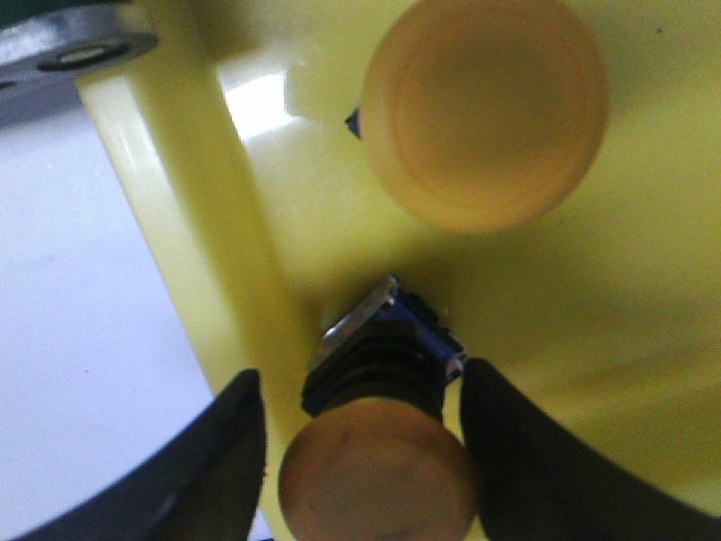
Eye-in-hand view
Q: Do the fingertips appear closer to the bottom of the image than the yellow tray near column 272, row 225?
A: Yes.
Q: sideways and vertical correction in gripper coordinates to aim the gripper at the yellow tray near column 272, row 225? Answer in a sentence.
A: Move the gripper 29 millimeters to the left and 21 millimeters up.
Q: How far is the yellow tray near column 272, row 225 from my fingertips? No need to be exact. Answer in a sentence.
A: I'd put it at 72 millimeters.
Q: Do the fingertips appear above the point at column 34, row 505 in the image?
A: Yes.
